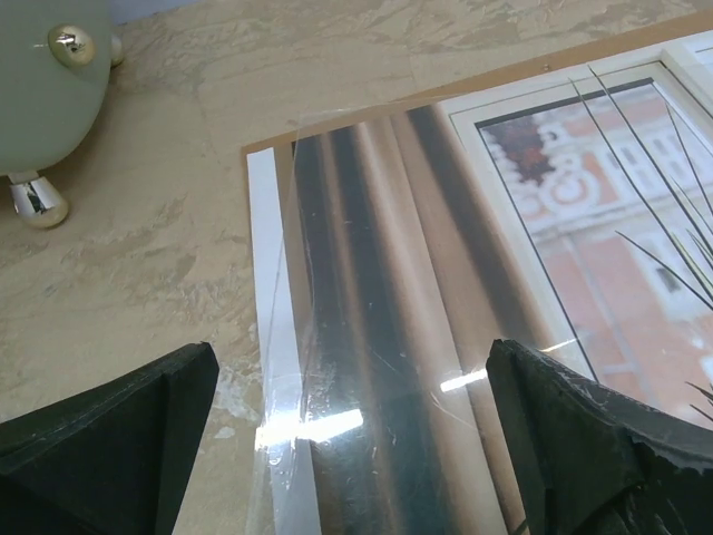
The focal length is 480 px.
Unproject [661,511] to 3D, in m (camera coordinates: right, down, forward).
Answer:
(0.042, 0.034, 0.064)

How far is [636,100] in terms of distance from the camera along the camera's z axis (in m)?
0.249

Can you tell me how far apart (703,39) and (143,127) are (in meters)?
0.349

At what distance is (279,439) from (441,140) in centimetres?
17.3

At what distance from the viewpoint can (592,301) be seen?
7.69 inches

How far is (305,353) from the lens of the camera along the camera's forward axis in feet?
0.691

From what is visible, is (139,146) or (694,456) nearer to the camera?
(694,456)

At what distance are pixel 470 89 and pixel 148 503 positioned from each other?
0.851 ft

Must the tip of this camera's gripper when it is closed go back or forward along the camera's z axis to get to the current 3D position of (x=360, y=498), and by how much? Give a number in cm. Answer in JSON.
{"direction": "forward", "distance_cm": 2.6}

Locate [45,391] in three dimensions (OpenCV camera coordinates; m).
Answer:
(-0.145, 0.058, 0.228)

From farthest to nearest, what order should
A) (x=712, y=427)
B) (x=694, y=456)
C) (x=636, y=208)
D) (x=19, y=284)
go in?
(x=19, y=284), (x=636, y=208), (x=712, y=427), (x=694, y=456)

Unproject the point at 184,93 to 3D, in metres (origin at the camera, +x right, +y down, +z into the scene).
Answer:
(-0.118, -0.120, 0.335)

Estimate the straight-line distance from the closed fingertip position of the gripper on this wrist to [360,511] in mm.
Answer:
66

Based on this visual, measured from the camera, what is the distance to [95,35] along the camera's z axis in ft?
1.012

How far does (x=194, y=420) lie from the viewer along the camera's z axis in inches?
5.31

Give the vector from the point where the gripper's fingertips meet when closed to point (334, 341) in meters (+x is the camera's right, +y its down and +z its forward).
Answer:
(-0.009, 0.006, 0.062)

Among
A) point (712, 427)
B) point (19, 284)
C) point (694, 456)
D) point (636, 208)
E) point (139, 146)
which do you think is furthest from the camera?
point (139, 146)

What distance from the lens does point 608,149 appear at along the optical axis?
9.27 inches

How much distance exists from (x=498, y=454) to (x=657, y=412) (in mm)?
96

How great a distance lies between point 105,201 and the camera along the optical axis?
0.291 m

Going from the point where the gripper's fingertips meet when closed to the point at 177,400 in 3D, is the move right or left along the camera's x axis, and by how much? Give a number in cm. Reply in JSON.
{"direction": "left", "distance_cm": 4.5}

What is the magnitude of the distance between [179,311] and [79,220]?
0.102 metres

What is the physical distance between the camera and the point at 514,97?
268mm

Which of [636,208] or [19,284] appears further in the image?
[19,284]

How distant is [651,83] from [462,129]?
0.350ft

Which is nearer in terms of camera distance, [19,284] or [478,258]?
[478,258]

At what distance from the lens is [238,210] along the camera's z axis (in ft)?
0.873
